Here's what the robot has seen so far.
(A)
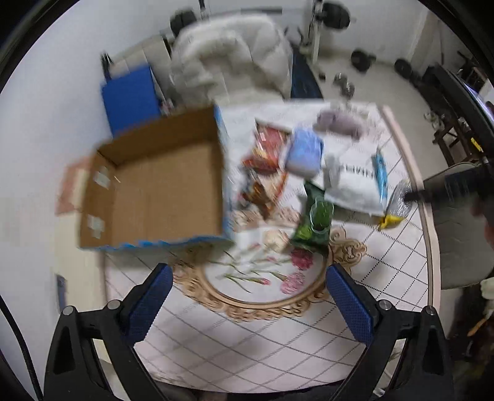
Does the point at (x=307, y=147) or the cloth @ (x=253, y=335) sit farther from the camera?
the point at (x=307, y=147)
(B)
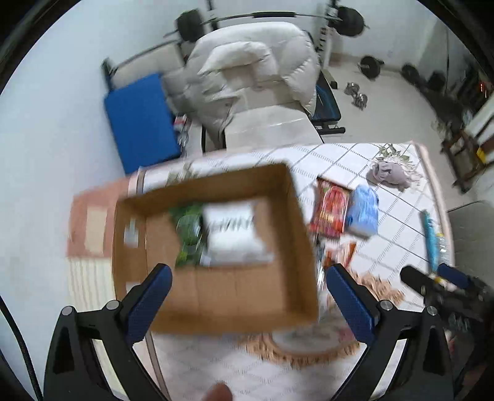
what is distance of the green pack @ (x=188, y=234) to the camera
32.8 cm
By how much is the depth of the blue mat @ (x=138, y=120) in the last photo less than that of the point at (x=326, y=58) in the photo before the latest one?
83.4 cm
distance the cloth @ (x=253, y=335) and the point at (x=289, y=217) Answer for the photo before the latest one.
23.6 cm
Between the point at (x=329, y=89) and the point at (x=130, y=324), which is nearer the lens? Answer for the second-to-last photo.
the point at (x=130, y=324)
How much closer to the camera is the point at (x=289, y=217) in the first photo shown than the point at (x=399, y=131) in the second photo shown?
82.2 cm
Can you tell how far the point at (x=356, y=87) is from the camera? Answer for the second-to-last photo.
134.1 cm
